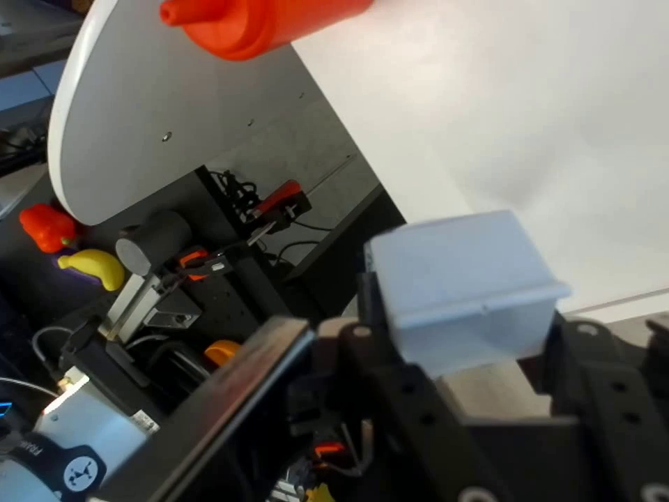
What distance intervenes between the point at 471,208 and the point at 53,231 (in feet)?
2.036

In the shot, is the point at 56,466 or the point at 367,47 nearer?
the point at 367,47

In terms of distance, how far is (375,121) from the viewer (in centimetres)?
24.6

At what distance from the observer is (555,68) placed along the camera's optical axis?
0.639ft

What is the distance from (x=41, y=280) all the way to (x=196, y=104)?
0.553 m

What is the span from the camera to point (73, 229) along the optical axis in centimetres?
69.8

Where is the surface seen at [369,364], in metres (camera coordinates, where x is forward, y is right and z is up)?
(0.106, 0.007, -0.024)

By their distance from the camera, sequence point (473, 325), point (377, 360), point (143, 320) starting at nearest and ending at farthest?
point (377, 360)
point (473, 325)
point (143, 320)

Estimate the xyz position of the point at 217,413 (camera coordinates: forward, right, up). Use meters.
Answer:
(0.095, -0.021, -0.030)

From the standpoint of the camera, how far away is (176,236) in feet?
1.838

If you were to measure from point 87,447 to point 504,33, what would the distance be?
66.8cm

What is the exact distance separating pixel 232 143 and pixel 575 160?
0.363 metres

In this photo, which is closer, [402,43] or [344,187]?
[402,43]

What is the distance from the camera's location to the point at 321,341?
12.8 centimetres

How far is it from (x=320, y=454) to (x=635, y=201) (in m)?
0.502

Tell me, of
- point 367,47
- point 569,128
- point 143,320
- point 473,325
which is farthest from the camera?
point 143,320

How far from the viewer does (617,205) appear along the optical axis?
210 millimetres

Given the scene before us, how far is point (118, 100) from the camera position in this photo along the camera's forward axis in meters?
0.304

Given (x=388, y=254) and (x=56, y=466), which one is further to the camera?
(x=56, y=466)

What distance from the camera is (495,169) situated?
228 mm

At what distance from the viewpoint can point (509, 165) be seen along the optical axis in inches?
8.81

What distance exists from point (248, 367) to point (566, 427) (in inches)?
2.52

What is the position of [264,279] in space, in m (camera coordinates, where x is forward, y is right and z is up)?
(0.543, -0.073, -0.030)
